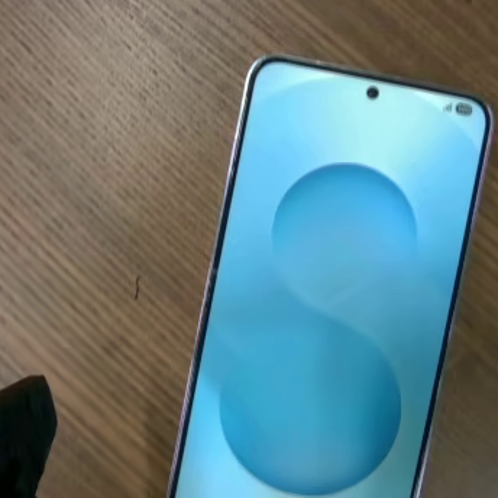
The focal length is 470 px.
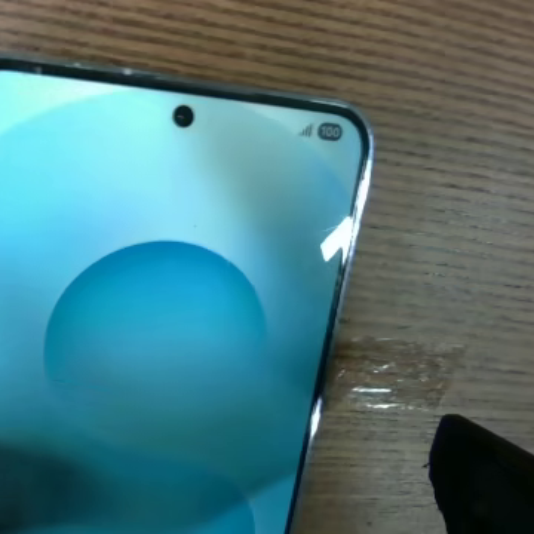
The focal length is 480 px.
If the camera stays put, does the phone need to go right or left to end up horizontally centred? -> Right
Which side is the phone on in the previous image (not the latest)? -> Right
